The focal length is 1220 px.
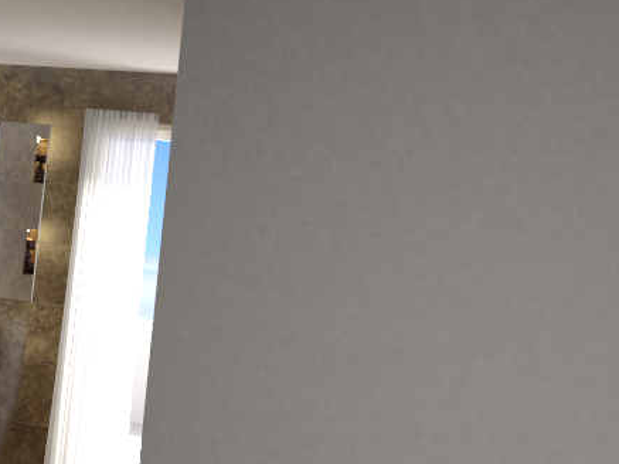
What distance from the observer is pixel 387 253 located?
2943 mm

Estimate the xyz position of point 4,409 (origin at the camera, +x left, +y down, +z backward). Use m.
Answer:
(1.83, 1.06, -7.43)

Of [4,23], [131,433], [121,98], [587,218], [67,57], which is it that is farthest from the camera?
[131,433]

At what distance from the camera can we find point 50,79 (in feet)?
24.2

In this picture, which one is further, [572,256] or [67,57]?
[67,57]

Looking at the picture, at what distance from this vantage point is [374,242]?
9.68ft

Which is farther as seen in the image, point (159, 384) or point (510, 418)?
point (159, 384)

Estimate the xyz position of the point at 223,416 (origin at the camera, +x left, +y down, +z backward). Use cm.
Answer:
(21, 44, -304)

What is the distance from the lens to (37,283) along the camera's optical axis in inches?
291

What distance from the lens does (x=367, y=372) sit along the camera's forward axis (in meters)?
2.95

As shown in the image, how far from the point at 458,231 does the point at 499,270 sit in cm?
13

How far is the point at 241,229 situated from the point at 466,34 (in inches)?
28.4

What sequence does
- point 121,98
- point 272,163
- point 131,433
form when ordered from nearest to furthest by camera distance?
point 272,163 < point 121,98 < point 131,433

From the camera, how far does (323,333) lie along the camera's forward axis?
117 inches

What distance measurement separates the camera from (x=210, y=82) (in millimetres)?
3061

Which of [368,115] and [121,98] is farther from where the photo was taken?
[121,98]

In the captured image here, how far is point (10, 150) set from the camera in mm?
7431

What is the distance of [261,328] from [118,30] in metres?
2.80

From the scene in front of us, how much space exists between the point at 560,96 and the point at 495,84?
0.49 feet

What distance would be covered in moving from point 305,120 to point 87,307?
450 centimetres

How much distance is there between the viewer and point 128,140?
7.21m

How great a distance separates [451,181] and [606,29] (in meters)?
0.49

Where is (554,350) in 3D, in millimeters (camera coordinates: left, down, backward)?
(-538, 253, -2847)
